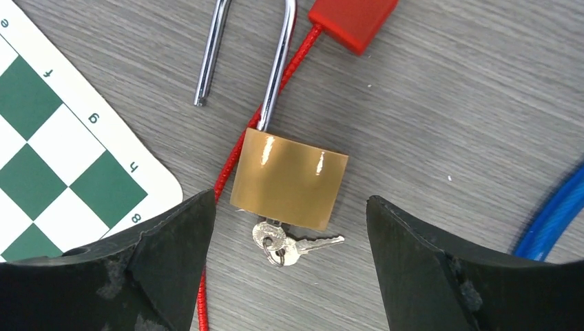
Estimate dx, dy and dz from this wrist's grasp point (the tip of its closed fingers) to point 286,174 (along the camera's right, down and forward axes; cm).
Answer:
(-0.1, -1.2, 0.5)

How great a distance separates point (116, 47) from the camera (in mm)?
171

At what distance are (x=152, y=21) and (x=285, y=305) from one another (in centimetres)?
18.8

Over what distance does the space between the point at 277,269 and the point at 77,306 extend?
0.138m

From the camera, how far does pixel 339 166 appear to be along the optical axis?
0.157 m

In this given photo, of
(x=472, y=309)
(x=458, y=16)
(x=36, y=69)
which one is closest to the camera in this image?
(x=472, y=309)

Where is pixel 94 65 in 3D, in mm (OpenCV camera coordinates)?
(-118, -60, 174)

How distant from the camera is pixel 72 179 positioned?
0.185 meters

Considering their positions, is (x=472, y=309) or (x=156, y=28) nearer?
(x=472, y=309)

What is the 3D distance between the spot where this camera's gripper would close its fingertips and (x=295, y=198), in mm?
9

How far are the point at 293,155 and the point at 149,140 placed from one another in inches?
3.59

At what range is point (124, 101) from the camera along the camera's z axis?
0.176 meters

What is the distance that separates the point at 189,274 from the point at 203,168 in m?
0.077

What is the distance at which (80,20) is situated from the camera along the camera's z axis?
6.69 inches

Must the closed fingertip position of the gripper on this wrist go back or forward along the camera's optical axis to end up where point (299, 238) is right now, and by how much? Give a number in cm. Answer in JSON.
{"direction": "forward", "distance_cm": 3.3}

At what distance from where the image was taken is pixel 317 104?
168 millimetres

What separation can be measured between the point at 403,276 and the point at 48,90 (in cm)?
21.6

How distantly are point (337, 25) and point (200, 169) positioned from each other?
110mm

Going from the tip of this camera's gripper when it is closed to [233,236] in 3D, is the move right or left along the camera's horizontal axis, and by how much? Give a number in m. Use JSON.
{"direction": "left", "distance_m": 0.035}

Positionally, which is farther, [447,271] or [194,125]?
[194,125]

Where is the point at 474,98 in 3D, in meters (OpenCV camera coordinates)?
(0.098, -0.037, 0.161)

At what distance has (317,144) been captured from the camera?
0.563ft

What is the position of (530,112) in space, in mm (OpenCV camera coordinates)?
(129, -29, 160)

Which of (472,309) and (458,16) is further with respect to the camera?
(458,16)

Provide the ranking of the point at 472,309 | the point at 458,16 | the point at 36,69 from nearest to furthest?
1. the point at 472,309
2. the point at 458,16
3. the point at 36,69

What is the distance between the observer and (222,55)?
0.549 feet

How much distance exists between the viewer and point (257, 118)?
168 mm
